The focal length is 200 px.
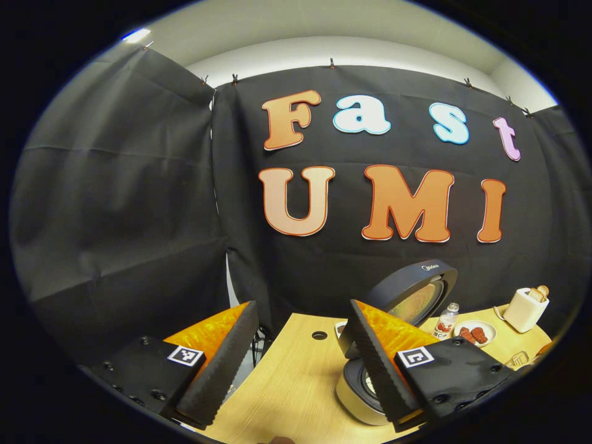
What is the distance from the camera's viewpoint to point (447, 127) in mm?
554

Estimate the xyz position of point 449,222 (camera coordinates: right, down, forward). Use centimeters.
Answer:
(59.4, 0.2, 59.3)

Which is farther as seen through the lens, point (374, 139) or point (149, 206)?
point (374, 139)

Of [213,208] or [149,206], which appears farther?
[213,208]

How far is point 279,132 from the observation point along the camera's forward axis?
80.3 cm

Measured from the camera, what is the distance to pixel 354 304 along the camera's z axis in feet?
0.444

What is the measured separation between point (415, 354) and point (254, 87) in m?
1.238

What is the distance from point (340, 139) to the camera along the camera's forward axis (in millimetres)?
723

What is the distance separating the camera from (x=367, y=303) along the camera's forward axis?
0.244 m

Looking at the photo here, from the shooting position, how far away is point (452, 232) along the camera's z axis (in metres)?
0.591

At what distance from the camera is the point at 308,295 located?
864 mm

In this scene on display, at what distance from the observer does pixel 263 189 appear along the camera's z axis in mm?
888

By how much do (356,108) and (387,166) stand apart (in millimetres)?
328

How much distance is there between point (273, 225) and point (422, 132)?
31.39 inches

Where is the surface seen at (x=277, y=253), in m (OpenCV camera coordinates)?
(-0.089, 0.167, 0.915)

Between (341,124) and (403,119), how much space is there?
273 mm

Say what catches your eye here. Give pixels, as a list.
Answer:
- toaster (525, 306)
- rice cooker (366, 394)
- table (289, 382)

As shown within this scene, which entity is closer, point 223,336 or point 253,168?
point 223,336
